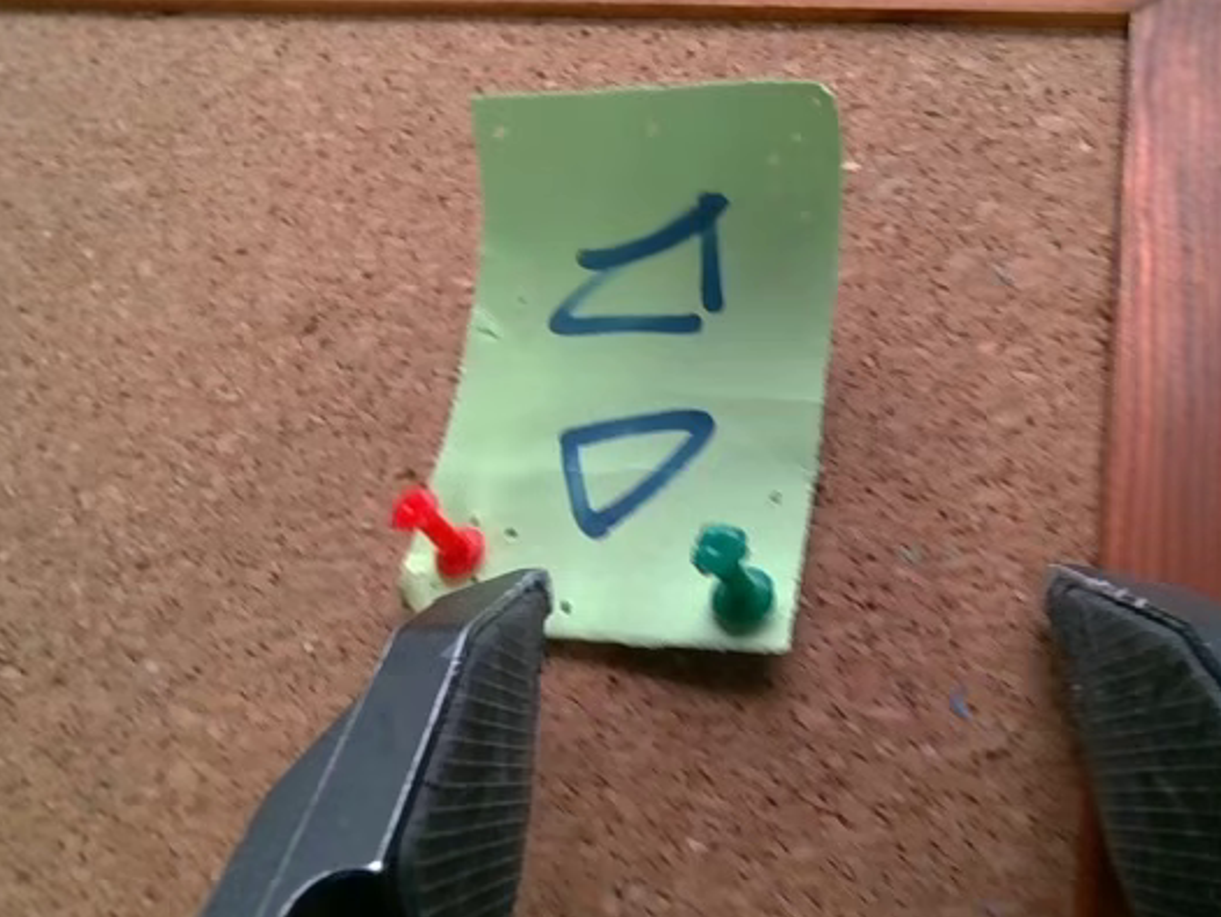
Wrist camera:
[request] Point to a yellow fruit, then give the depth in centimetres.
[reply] Can't see any yellow fruit
[request] Tell me the width of the green note in the real world. (in centimetres) Roughly is fine.
[reply] 5
